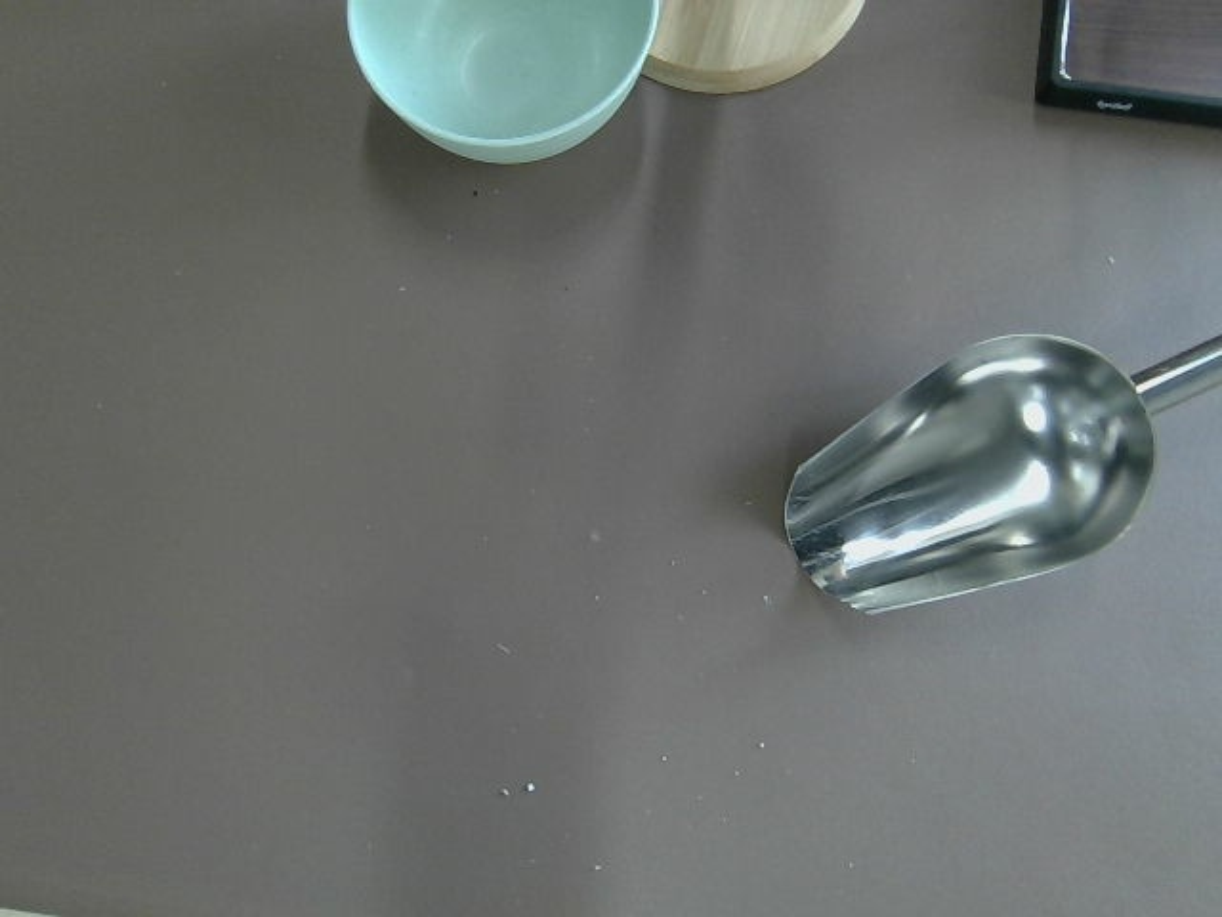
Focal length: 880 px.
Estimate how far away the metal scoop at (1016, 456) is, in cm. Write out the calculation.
Real size ≈ 15.1 cm
Opposite edges: (786, 514), (1149, 423)
Size in pixels = √((1149 - 786)² + (514 - 423)²) = 374 px
Distance = focal length × real size / size in pixels = 880 × 15.1 / 374 = 35.5 cm
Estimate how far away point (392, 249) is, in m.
0.424
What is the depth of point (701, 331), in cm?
41.3
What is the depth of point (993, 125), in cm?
42.3
